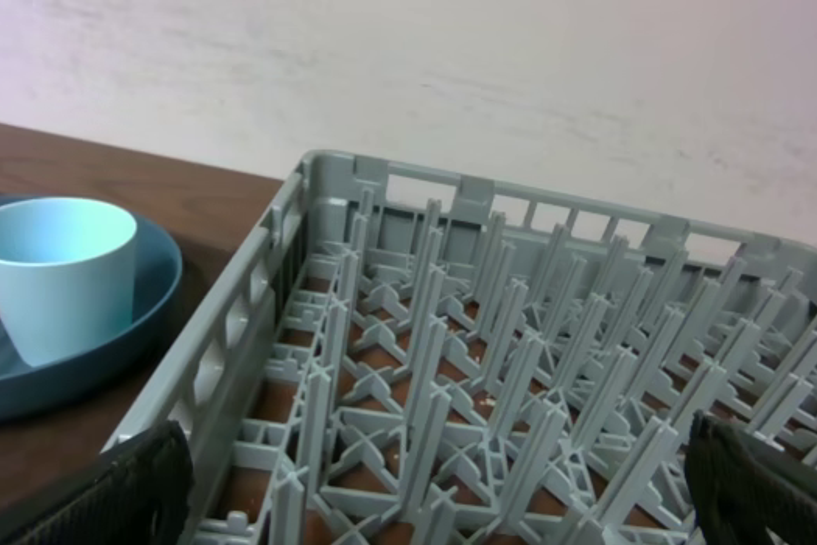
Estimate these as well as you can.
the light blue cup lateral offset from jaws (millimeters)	226 left
